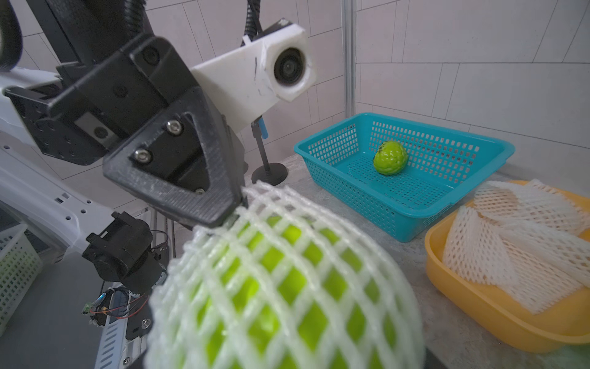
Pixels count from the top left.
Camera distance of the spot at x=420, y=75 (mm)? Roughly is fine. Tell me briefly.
Roughly 550 mm from the viewpoint.

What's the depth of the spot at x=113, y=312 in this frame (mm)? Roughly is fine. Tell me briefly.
The camera is 371 mm from the spot at x=113, y=312.

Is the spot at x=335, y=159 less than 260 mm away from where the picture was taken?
no

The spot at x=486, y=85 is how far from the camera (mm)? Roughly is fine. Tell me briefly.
Approximately 442 mm.

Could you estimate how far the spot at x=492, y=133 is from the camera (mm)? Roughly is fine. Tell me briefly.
Maybe 464 mm.

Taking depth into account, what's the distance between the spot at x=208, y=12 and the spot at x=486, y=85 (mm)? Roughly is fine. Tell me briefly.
Straight line: 672 mm.

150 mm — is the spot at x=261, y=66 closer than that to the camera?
yes

